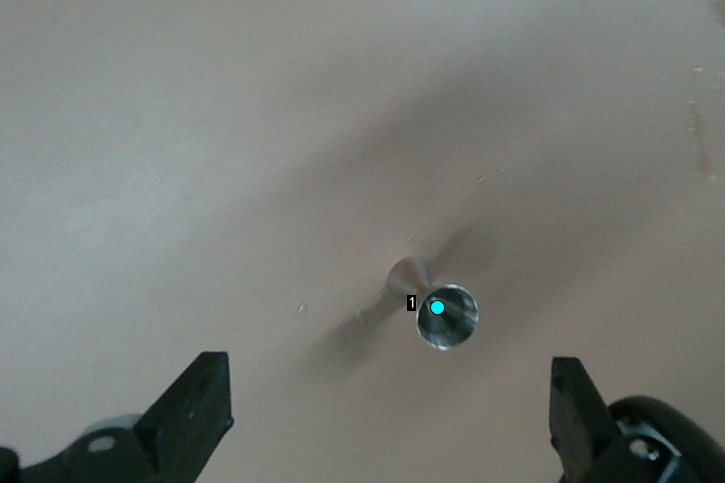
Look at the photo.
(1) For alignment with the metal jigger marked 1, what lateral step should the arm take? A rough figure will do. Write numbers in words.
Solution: two centimetres right
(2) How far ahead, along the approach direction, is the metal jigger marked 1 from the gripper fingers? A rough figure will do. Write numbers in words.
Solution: twenty-four centimetres
